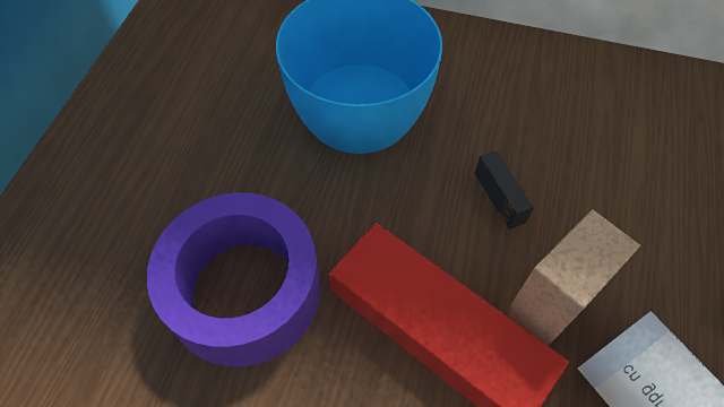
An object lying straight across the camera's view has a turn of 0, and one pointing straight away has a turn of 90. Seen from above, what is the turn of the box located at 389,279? approx. 40°
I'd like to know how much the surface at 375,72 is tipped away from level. approx. 1°
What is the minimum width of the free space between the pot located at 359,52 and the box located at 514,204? approx. 5.9 centimeters
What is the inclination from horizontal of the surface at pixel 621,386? approx. 59°
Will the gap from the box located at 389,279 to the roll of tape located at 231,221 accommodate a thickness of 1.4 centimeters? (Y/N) N
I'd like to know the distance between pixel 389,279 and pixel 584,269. approx. 12.6 centimeters
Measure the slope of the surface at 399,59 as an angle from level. approx. 73°
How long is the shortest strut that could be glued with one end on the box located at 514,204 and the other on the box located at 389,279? approx. 7.5 centimeters
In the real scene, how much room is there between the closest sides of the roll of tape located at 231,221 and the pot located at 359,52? approx. 7.4 centimeters
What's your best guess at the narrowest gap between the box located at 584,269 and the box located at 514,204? approx. 4.1 centimeters
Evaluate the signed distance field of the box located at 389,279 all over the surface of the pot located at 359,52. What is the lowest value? approx. 7.3 centimeters
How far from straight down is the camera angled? approx. 31°
